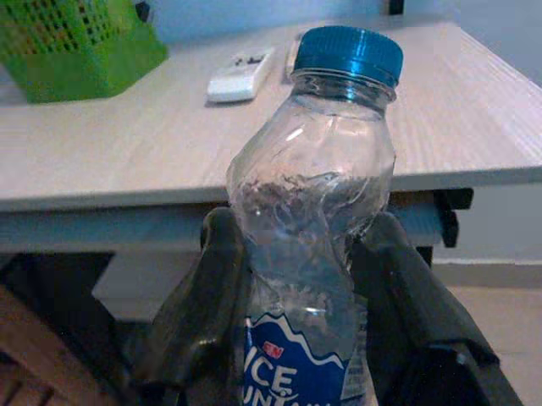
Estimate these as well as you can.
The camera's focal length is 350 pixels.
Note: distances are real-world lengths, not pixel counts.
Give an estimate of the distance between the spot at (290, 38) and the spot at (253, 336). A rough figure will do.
50 centimeters

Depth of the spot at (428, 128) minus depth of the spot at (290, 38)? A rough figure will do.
-26 centimeters

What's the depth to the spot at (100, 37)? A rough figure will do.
41 centimeters

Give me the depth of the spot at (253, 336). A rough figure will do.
8 centimeters

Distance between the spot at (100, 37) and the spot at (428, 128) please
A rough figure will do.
39 centimeters

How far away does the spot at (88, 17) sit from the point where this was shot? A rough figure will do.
39 centimeters

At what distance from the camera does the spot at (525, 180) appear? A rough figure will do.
21 centimeters

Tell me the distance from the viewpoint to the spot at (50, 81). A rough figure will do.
43 centimeters

